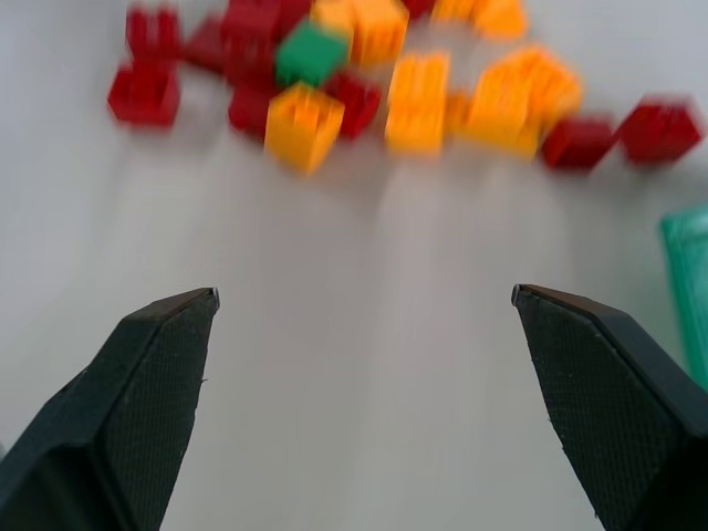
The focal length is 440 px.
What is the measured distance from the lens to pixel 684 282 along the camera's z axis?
0.688 feet

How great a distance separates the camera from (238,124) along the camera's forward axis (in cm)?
24.3

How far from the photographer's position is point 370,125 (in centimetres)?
26.1

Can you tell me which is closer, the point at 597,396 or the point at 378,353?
the point at 597,396

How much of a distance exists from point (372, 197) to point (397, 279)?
50 millimetres

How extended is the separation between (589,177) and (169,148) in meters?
0.25

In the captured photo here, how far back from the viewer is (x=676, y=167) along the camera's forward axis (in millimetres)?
274

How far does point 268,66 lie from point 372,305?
148 millimetres

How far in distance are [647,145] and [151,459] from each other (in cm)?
28.5

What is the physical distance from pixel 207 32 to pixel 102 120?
0.260 ft

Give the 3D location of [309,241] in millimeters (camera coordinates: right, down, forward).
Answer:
(-20, -12, 227)

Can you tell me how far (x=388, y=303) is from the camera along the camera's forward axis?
8.57 inches

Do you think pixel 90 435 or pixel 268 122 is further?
pixel 268 122

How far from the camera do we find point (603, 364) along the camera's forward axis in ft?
0.23

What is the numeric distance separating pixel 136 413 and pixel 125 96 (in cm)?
21.8

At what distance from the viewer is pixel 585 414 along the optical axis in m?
0.07

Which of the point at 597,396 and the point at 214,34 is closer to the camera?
the point at 597,396

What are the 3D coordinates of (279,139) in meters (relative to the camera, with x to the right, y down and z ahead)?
(-0.036, -0.066, 0.230)

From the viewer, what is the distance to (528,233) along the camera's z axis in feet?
0.80

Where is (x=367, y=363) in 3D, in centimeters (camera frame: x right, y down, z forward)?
(0.9, 4.5, 20.2)

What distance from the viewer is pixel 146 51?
251mm
